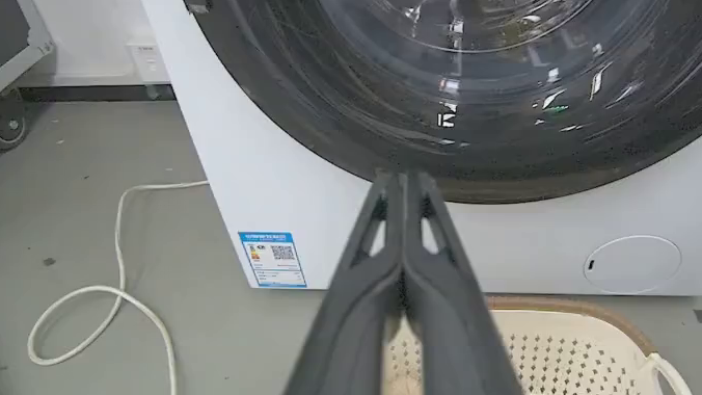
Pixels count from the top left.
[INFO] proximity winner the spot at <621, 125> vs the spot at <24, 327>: the spot at <621, 125>
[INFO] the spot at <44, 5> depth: 1.13 m
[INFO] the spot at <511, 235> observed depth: 0.58 m
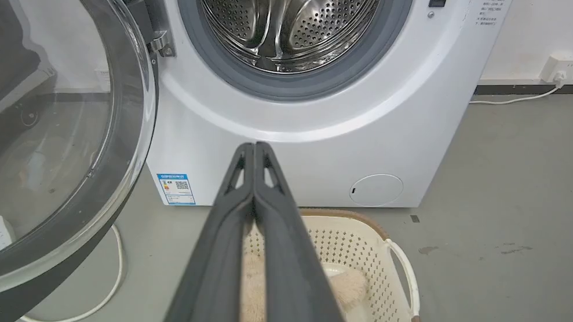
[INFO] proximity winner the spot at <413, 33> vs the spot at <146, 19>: the spot at <146, 19>
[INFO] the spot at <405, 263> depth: 0.44 m
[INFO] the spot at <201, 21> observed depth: 0.41 m
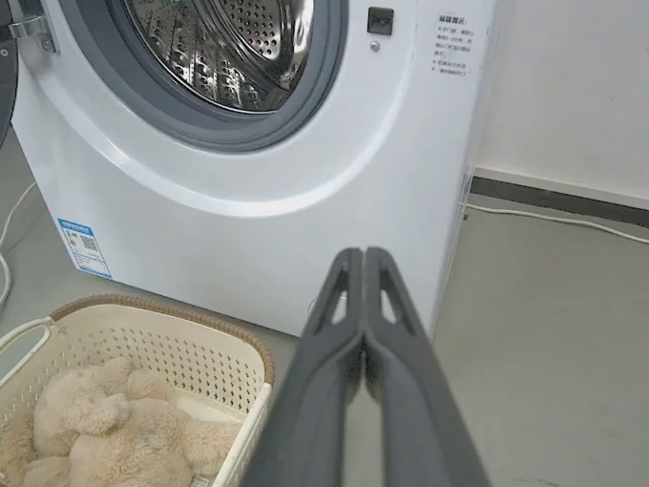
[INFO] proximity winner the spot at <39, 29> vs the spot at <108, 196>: the spot at <39, 29>
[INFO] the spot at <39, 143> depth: 0.66 m
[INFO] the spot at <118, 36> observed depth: 0.57 m
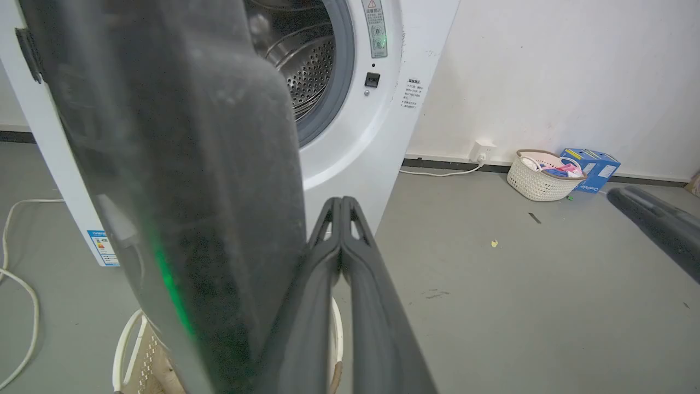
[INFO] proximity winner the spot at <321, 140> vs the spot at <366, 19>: the spot at <366, 19>
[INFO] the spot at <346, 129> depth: 0.48 m
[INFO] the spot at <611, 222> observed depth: 1.15 m
